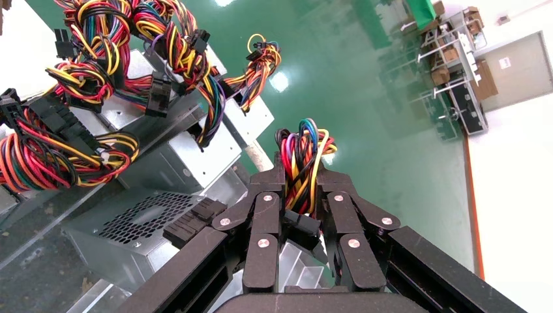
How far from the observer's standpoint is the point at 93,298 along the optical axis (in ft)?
1.16

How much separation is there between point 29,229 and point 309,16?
3.14 meters

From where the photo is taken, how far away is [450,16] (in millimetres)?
5387

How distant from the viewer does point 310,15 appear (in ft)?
9.75

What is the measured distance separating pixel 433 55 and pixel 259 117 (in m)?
6.39

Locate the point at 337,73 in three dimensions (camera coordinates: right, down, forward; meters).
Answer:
(0.661, -0.967, 3.176)

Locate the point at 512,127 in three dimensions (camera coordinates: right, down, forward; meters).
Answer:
(4.831, -0.666, 5.799)

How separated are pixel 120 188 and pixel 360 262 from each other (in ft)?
1.35

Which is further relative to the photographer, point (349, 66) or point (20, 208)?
point (349, 66)

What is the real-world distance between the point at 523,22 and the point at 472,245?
4.15 metres

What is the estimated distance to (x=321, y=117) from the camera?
2.65 meters

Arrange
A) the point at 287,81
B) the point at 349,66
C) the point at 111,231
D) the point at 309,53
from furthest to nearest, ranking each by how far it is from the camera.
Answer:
the point at 349,66, the point at 309,53, the point at 287,81, the point at 111,231

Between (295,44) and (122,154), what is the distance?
2.61 m

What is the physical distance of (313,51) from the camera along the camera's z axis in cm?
285.8

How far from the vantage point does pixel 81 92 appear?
205 mm

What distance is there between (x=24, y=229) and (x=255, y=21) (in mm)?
2220

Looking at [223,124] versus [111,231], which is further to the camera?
[223,124]

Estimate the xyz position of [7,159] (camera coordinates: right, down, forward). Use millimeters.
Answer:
(-163, 0, 169)

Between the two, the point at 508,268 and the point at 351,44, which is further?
the point at 508,268

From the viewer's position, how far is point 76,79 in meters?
0.20

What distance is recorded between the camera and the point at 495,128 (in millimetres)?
6072

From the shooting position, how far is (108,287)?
0.37 meters

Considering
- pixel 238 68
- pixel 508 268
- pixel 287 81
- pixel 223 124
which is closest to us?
pixel 223 124
